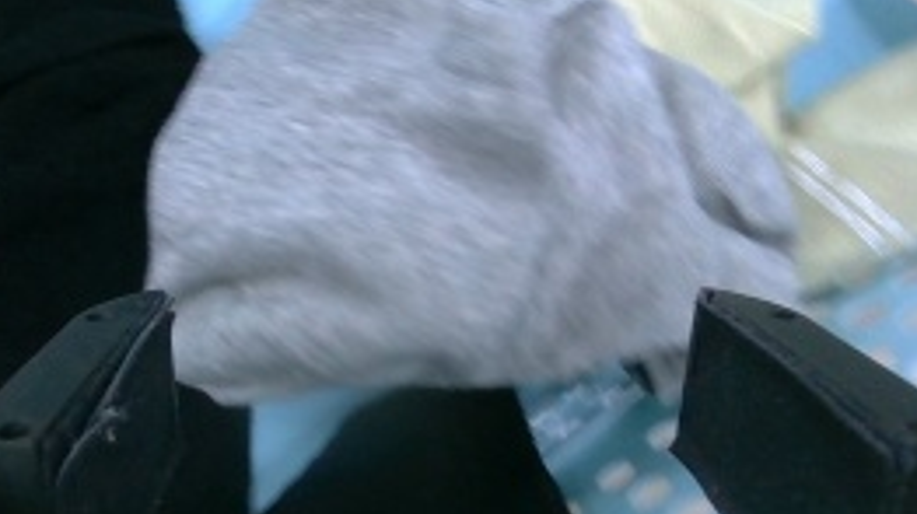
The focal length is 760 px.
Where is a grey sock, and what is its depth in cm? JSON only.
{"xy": [344, 246], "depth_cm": 14.5}
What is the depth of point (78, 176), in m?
0.165
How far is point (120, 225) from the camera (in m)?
0.168
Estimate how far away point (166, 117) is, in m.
0.168
